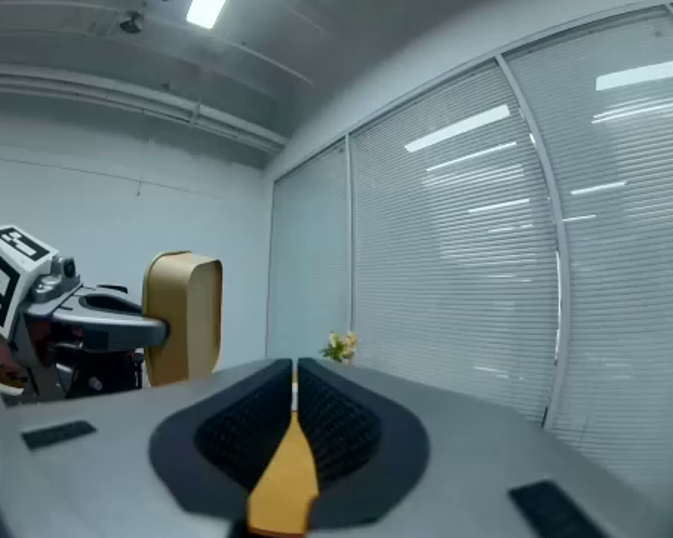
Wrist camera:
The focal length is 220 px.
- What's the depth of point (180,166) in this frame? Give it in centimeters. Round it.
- 175 centimeters.
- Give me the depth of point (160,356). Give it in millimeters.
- The depth is 181 millimeters.
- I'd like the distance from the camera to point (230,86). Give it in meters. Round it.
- It's roughly 1.87 meters from the lens.
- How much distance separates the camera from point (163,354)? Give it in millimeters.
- 182 millimeters, roughly.
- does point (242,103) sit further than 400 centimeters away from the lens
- No.
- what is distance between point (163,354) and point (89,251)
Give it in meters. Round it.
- Somewhere around 2.20 meters.
